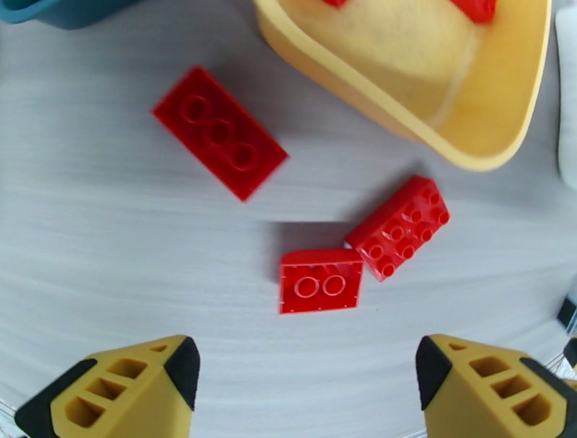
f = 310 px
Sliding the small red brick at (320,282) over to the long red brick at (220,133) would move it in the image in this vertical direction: up.
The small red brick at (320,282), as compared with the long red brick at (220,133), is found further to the right in the image.
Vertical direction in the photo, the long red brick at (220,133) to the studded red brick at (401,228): down.
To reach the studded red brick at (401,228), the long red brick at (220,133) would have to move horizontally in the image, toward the right.
